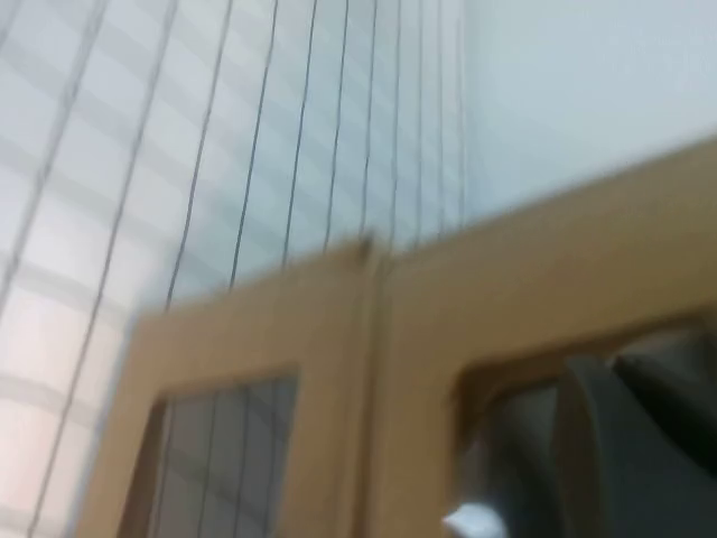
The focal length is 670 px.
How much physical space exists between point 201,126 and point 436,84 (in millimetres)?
377

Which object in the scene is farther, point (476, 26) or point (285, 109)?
point (476, 26)

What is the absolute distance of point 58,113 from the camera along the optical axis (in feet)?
1.078

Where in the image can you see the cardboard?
(539, 302)

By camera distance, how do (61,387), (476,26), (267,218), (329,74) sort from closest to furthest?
(61,387) → (267,218) → (329,74) → (476,26)

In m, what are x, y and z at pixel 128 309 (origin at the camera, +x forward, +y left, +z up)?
(0.330, 0.107, -0.016)

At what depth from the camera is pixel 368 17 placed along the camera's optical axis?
63.2 centimetres

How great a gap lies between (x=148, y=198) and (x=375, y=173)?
246 millimetres

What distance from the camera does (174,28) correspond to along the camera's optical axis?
41.3cm

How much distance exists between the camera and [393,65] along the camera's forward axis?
0.649 m

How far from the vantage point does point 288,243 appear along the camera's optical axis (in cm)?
44.5

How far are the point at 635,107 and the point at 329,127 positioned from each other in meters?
0.246

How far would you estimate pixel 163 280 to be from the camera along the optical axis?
0.353m

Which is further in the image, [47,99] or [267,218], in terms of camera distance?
[267,218]

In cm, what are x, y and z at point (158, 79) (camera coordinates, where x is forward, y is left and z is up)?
(39.0, 10.9, 11.3)

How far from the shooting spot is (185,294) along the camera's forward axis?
36.1 centimetres

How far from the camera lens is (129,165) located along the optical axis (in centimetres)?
35.5

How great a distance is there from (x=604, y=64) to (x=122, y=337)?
0.467 m
